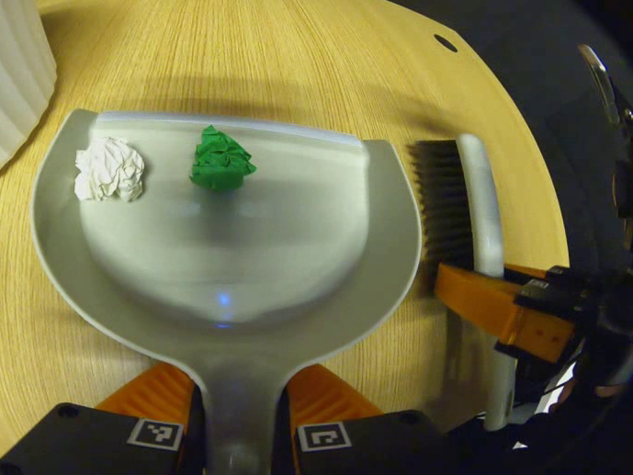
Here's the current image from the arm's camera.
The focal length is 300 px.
viewer distance to the spot at (112, 387): 0.128 m
lens-to-dustpan @ (237, 280) distance: 0.158 m
the white wad @ (109, 169) depth from viewpoint: 0.130 m
the spot at (61, 139) z distance from camera: 0.106 m
